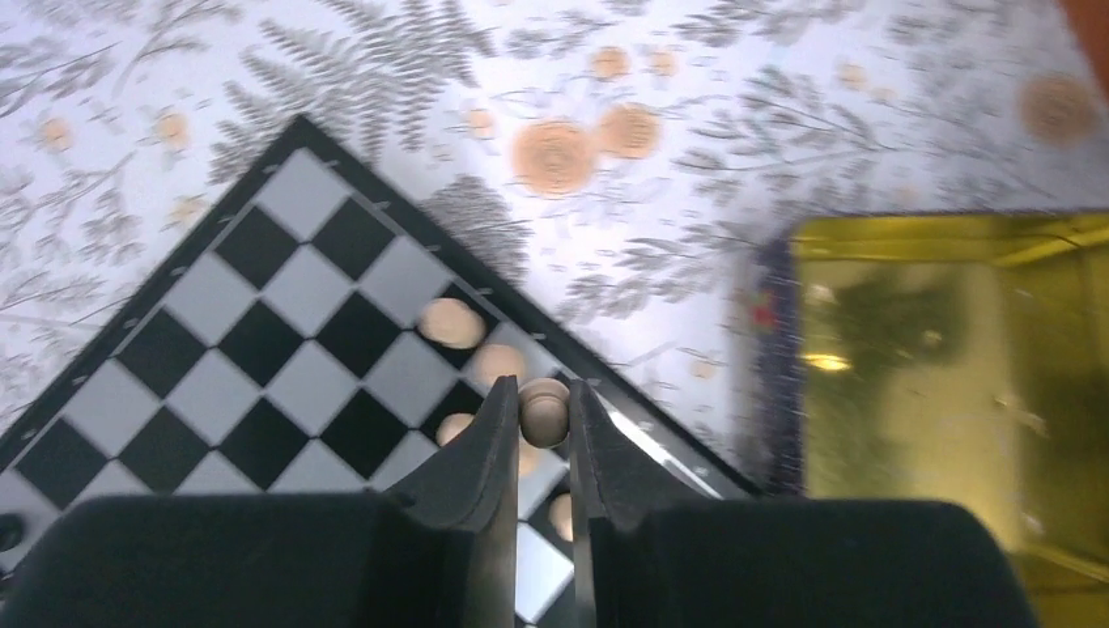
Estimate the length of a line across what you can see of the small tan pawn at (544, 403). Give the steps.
True span ≈ 1.7 cm
Edges: (544, 378), (544, 448)
Span in pixels = 448 - 378 = 70 px
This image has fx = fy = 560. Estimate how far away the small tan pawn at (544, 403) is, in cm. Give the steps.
Distance = focal length · true span / span in pixels = 560 · 1.7 / 70 = 13.6 cm
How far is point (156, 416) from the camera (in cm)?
25.0
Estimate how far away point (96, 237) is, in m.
0.274
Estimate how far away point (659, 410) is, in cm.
25.5
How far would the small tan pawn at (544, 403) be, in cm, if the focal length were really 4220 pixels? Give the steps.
Distance = focal length · true span / span in pixels = 4220 · 1.7 / 70 = 102.5 cm
